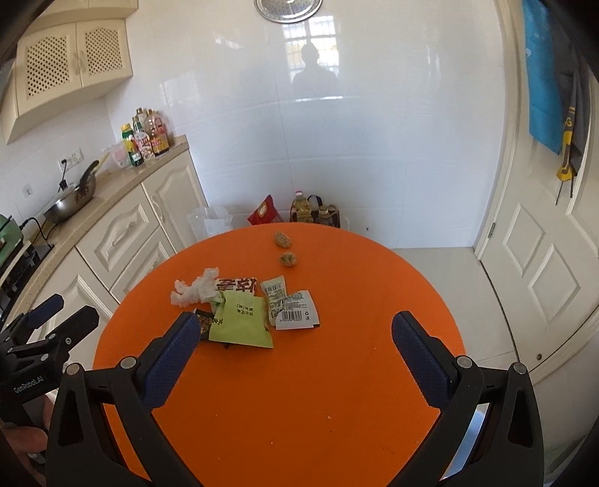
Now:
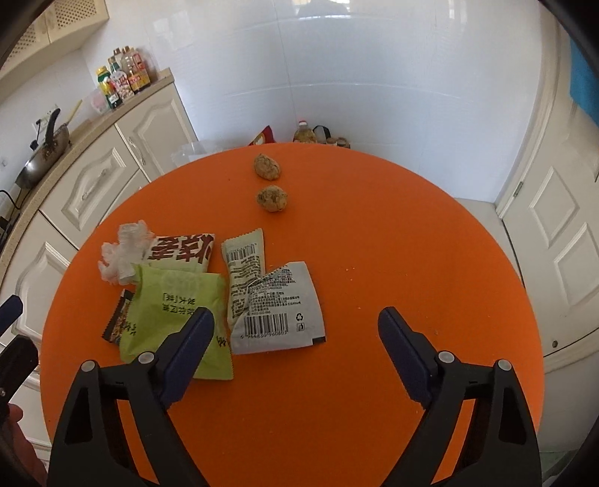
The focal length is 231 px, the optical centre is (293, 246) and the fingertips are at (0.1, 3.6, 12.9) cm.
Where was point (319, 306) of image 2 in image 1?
[316, 311]
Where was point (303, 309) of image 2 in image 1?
[308, 310]
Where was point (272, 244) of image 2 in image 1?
[290, 283]
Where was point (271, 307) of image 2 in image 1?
[294, 308]
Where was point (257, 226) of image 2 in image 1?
[280, 274]
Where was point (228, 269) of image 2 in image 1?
[267, 295]
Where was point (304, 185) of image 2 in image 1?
[306, 251]
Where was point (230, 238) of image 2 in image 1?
[265, 280]
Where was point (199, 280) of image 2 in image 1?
[254, 299]
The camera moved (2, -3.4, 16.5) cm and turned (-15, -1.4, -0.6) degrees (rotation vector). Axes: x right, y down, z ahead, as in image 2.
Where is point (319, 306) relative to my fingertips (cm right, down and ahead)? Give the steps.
Match in image 1: (316, 311)
Lens distortion: small
Without the rotation = (316, 311) rotated by (15, 1.4, 0.6) degrees = (320, 249)
Parallax in y = 249 - 306 = -57 px
Pixels from centre = 249 - 246 = 3 px
Depth = (focal length * move down - pixels from centre * move ahead) / parallax = (231 * (-3.4) - 3 * 16.5) / (-57) = (-785.4 - 49.5) / (-57) = -834.9 / (-57) = 14.6 cm
Right of the camera = (x - centre x) * depth / focal length = (319 - 293) * 14.6 / 231 = 1.6 cm
Down from the camera = (y - centre y) * depth / focal length = (306 - 246) * 14.6 / 231 = 3.8 cm
From the fingertips = (right, down, depth) - fingertips = (1.6, 3.8, 14.6) - (0.1, 3.6, 12.9) = (1.5, 0.2, 1.7) cm
If I closed now, would that point be between the fingertips? no
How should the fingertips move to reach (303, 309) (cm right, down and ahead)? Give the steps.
Match in image 1: (308, 310)
Lens distortion: small
Without the rotation = (308, 310) rotated by (15, 1.4, 0.6) degrees = (313, 248)
Parallax in y = 248 - 309 = -61 px
Pixels from centre = 248 - 246 = 2 px
Depth = (focal length * move down - pixels from centre * move ahead) / parallax = (231 * (-3.4) - 2 * 16.5) / (-61) = (-785.4 - 33) / (-61) = -818.4 / (-61) = 13.4 cm
Right of the camera = (x - centre x) * depth / focal length = (303 - 293) * 13.4 / 231 = 0.6 cm
Down from the camera = (y - centre y) * depth / focal length = (309 - 246) * 13.4 / 231 = 3.7 cm
From the fingertips = (right, down, depth) - fingertips = (0.6, 3.7, 13.4) - (0.1, 3.6, 12.9) = (0.5, 0.1, 0.5) cm
If I closed now, would that point be between the fingertips? yes
